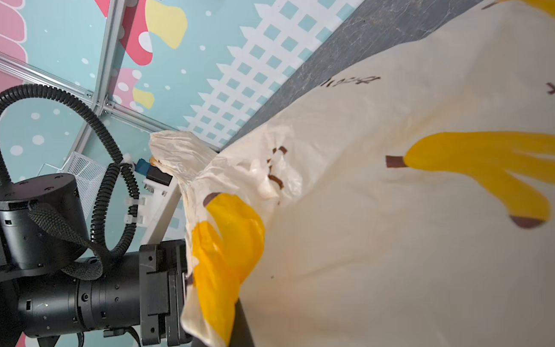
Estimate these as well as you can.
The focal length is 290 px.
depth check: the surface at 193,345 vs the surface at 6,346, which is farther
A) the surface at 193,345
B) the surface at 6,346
B
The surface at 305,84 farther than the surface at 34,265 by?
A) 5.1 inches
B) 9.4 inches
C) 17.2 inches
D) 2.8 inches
C
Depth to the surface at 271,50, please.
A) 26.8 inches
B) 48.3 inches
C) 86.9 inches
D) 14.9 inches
A
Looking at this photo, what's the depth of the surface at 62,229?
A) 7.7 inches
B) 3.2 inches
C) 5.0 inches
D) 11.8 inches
A
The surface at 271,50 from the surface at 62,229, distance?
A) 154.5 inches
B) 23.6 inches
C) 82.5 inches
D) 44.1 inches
B
